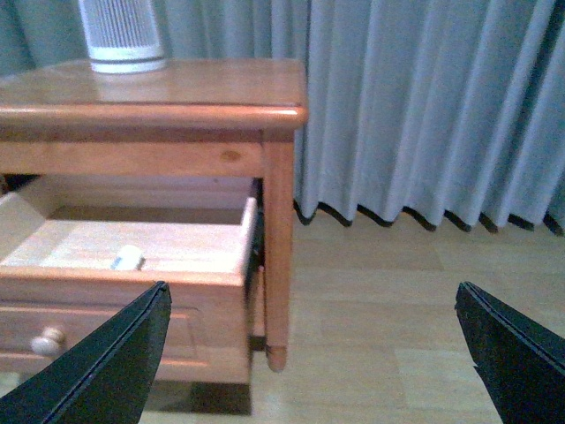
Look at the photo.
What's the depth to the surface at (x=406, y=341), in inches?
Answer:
29.3 in
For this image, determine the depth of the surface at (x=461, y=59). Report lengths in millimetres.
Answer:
886 mm
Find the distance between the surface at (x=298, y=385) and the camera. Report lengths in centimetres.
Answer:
65.5 cm
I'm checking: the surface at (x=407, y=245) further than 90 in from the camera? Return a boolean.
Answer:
false
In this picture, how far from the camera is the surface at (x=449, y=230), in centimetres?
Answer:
111.9 cm
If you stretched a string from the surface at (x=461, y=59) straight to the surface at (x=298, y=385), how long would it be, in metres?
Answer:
0.863 m
